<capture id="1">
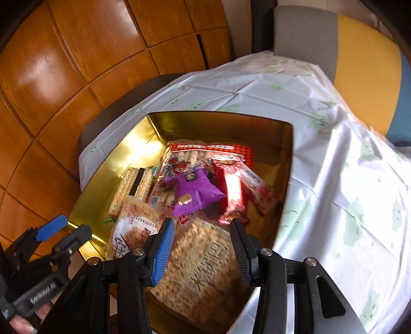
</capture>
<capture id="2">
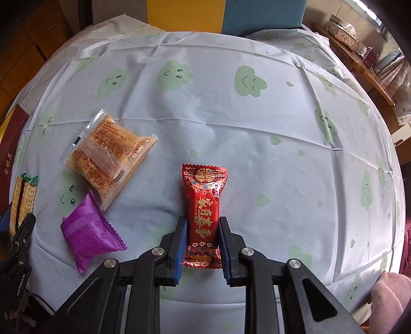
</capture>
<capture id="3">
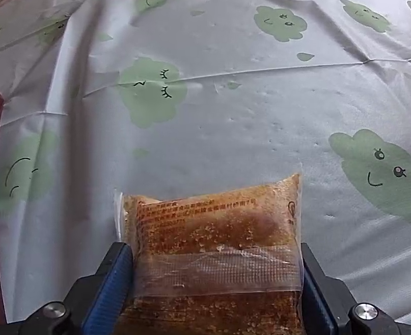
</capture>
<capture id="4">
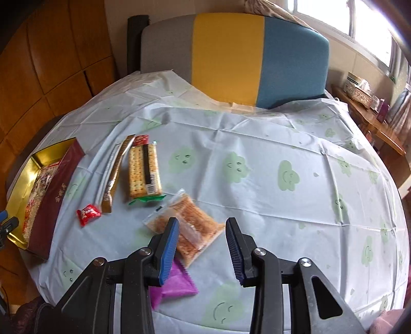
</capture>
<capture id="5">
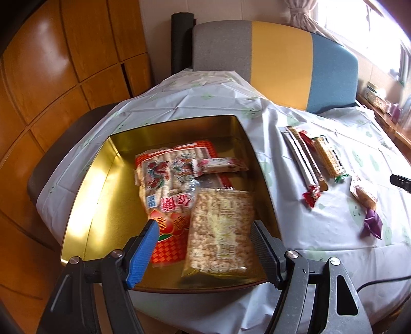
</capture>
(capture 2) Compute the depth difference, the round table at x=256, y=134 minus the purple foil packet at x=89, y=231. Approximately 5.8 centimeters.
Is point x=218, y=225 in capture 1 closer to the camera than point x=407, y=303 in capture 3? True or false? False.
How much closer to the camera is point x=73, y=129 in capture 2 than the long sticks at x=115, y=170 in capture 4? 10.2 centimeters.
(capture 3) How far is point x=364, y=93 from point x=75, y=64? Approximately 21.6 centimeters.
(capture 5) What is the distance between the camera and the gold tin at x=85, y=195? Approximately 21.0 centimeters.
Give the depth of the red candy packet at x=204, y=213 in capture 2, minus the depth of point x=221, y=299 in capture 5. -3.3 centimeters.
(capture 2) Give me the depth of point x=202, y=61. Approximately 17.7 centimeters.
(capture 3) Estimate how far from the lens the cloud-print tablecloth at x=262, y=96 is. Approximately 18.5 centimeters.
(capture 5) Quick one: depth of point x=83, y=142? Approximately 39.2 centimeters.
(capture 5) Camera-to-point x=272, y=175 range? Approximately 24.7 centimeters.
